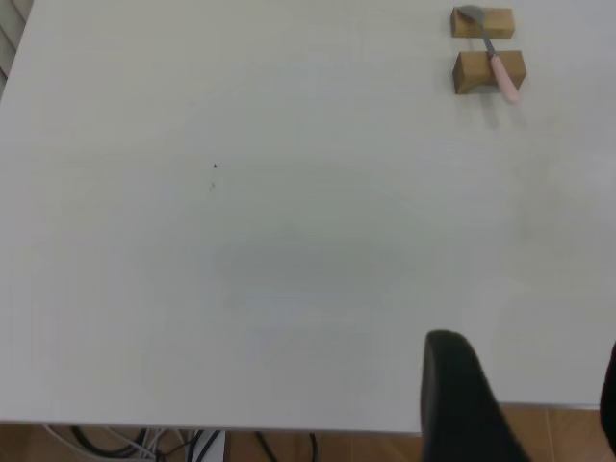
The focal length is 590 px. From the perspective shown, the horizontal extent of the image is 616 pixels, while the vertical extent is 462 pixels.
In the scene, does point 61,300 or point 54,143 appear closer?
point 61,300

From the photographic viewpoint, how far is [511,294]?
1.622 ft

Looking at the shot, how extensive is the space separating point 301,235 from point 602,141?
0.299 m

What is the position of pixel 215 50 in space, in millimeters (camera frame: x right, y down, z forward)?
(-102, -193, 609)

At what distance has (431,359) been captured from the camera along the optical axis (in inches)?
4.45

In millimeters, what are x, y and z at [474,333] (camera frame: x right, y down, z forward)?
(129, 77, 480)

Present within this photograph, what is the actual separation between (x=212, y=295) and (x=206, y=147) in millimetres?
149

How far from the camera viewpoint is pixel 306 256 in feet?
1.669

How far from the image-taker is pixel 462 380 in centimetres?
10.1

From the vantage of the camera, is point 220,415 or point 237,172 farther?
point 237,172

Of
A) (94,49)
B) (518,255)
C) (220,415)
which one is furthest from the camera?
(94,49)

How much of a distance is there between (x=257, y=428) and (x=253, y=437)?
876mm

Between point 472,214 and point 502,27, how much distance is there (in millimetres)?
213

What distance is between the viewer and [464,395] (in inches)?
3.83

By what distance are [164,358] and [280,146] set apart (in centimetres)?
22.0

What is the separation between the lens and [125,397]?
457mm

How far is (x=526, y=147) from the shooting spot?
1.832 feet

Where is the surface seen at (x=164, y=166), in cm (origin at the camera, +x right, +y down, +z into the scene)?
(-13.9, -6.6, 54.7)

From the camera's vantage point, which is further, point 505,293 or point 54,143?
point 54,143

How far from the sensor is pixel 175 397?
1.500ft

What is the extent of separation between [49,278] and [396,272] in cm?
29.2

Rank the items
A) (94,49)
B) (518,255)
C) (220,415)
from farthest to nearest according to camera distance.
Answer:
(94,49)
(518,255)
(220,415)

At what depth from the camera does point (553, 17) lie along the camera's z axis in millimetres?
630
